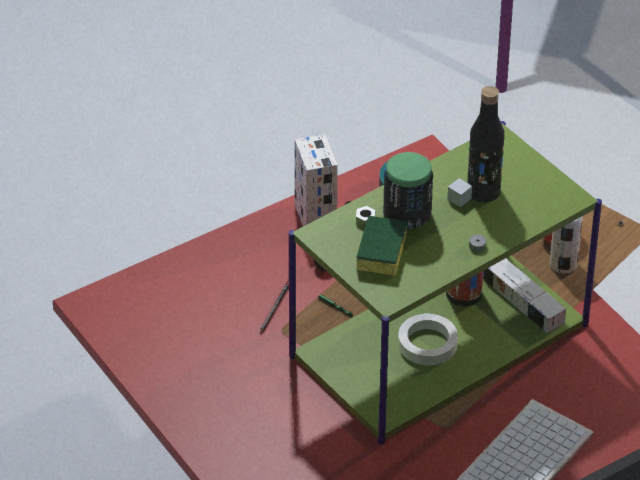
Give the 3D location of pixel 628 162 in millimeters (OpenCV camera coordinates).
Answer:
(722, -181, 5955)

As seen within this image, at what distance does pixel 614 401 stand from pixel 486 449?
0.270m

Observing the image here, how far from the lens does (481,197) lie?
4484 mm

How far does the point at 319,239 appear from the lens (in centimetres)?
442.1

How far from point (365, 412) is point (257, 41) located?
193.3 cm

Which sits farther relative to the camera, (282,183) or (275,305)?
(282,183)

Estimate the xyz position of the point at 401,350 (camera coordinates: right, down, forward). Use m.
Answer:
(0.148, 0.201, 4.629)

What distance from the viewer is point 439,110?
608.7 cm

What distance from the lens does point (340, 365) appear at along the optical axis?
461.1cm

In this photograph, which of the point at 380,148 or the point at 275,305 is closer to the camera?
the point at 275,305

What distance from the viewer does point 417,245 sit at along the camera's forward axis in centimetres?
441.1

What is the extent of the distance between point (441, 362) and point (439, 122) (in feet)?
5.012

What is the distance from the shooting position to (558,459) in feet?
14.597

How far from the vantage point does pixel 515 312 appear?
4710mm

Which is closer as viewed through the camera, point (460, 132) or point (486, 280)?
point (486, 280)

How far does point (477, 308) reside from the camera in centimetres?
471.7

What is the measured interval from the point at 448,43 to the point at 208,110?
637 millimetres
